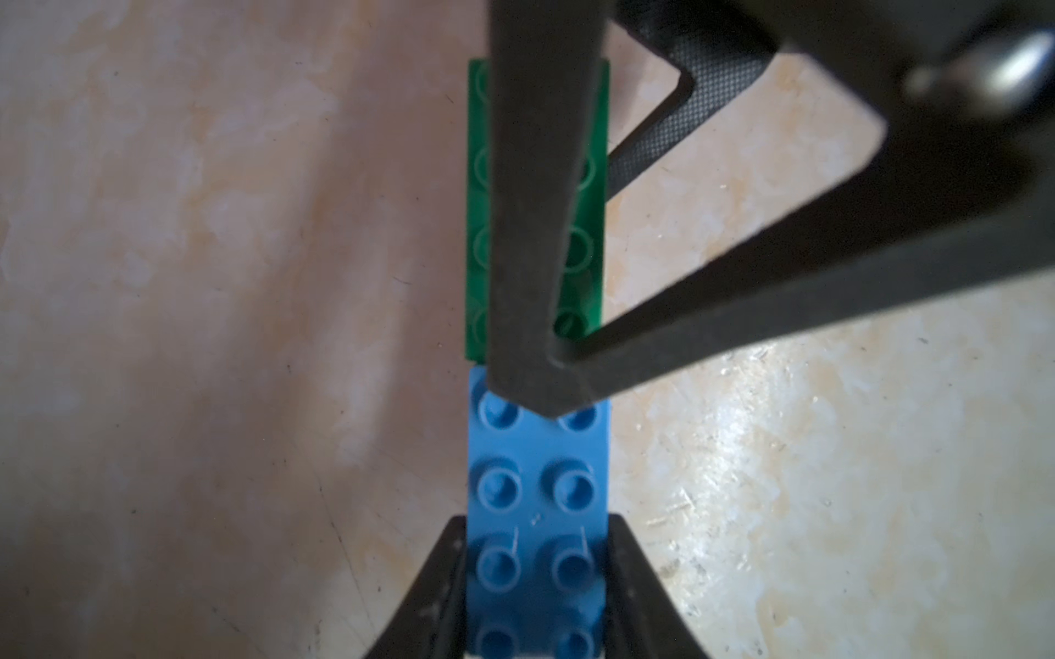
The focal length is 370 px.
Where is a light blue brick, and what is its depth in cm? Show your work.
Pixel: (536, 531)
Edge pixels: (467, 512), (606, 513)
Apparent size = √((606 − 467)² + (513 − 512)²) = 139 px
Actual size ≈ 2.8 cm
Distance from the camera = focal length × actual size / apparent size = 370 × 2.8 / 139 = 7.5 cm
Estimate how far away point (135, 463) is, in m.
0.167
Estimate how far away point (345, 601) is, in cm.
16.0
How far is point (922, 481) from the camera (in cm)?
15.5
